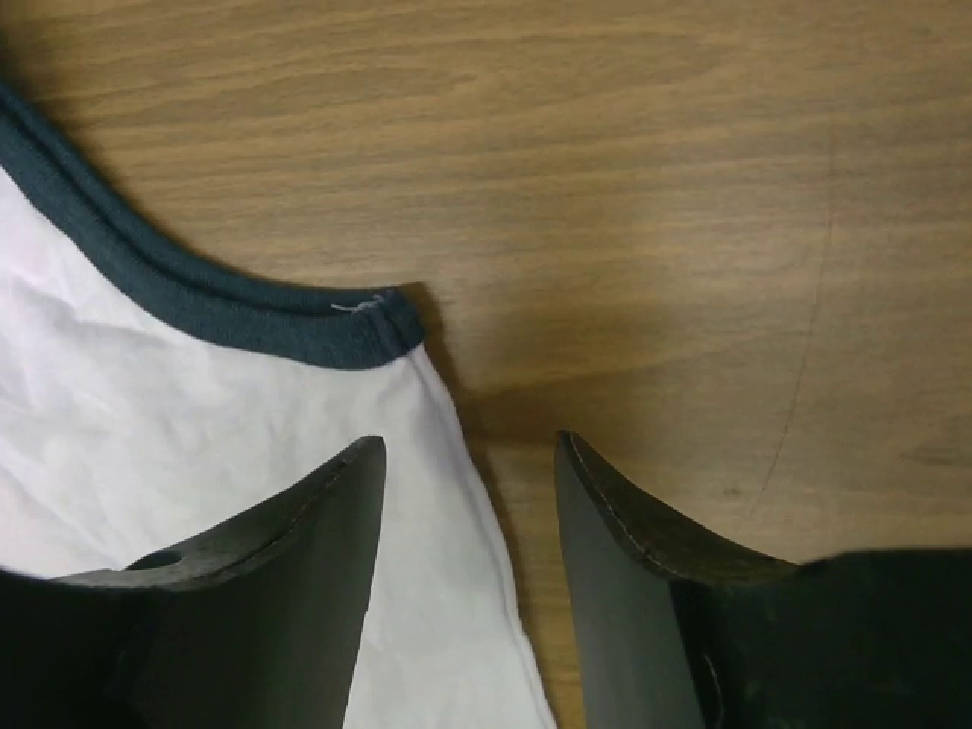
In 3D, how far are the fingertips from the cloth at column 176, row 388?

4.2 inches

